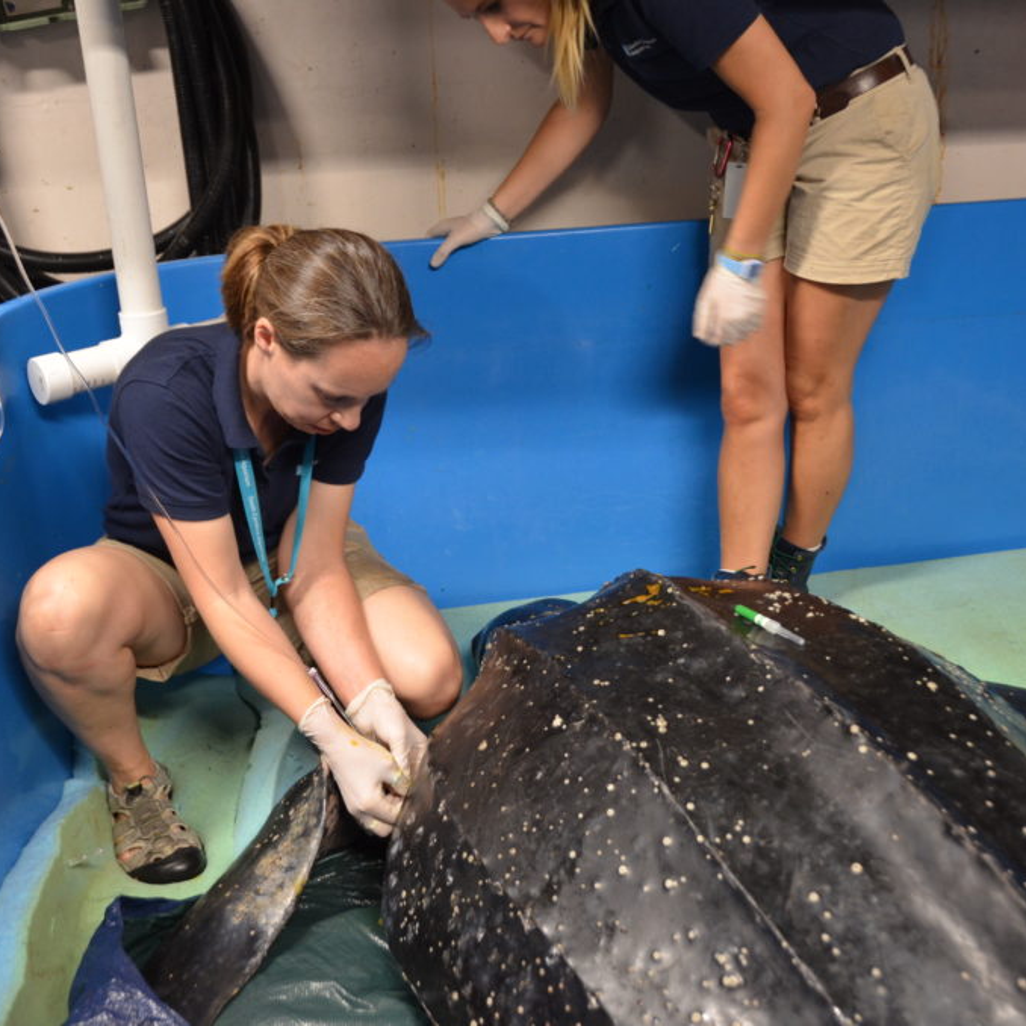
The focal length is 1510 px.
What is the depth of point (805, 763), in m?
1.39
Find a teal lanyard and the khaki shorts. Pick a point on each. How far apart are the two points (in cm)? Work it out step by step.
Teal lanyard: at (254, 512), depth: about 178.8 cm
Khaki shorts: at (202, 639), depth: about 196.0 cm
Offset in the image plane: about 19.5 cm
Depth offset = 196.0 - 178.8 = 17.2 cm
Total distance = sqrt(offset in the image plane^2 + depth offset^2) = sqrt(19.5^2 + 17.2^2) = 26.0 cm
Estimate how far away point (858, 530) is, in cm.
254.7
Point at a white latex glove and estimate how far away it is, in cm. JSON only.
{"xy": [357, 767], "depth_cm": 166.6}
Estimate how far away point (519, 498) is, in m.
2.43
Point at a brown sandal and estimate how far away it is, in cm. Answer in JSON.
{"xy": [155, 833], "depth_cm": 187.5}
